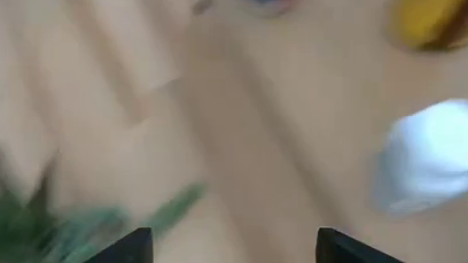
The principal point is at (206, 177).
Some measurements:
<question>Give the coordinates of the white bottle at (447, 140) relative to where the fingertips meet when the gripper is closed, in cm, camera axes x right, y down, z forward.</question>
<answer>(11.4, -3.8, 8.0)</answer>
